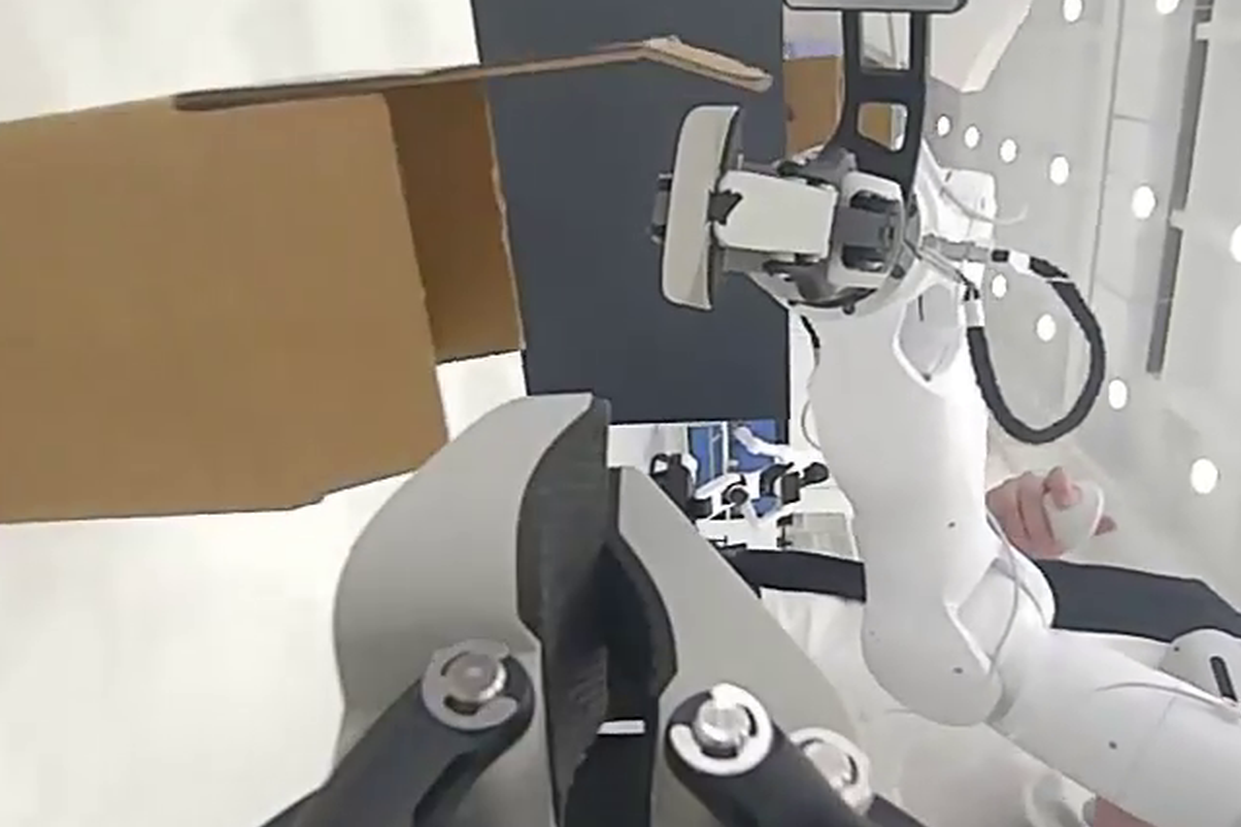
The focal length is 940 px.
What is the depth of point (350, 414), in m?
0.180
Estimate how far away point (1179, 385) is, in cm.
699.0
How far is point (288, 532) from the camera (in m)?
0.350
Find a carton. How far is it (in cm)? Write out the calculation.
Pixel: (144, 311)
Opposite edges: (280, 92), (328, 493)
Apparent span = √((328 - 280)² + (493 - 92)²) = 404 px
True span ≈ 7.6 cm
Depth = focal length × true span / apparent span = 940 × 7.6 / 404 = 17.7 cm
